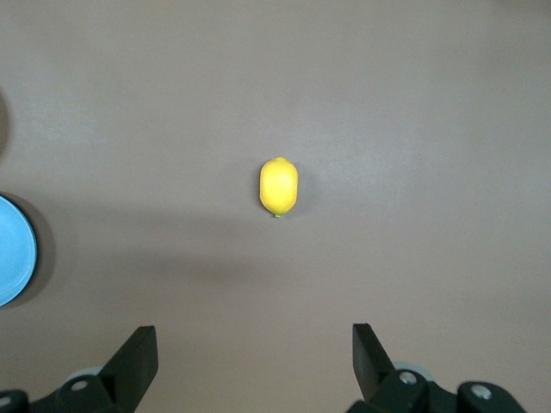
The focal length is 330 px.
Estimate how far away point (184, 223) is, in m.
0.541
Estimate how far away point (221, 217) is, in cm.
54.1
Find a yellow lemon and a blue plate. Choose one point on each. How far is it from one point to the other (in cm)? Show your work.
Yellow lemon: at (278, 172), depth ~ 48.2 cm
Blue plate: at (18, 241), depth ~ 53.8 cm
Gap across the image ~ 43.7 cm
Depth gap = 53.8 - 48.2 = 5.6 cm
Distance = sqrt(gap across the image**2 + depth gap**2) = sqrt(43.7**2 + 5.6**2) = 44.1 cm
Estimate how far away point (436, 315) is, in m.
0.555
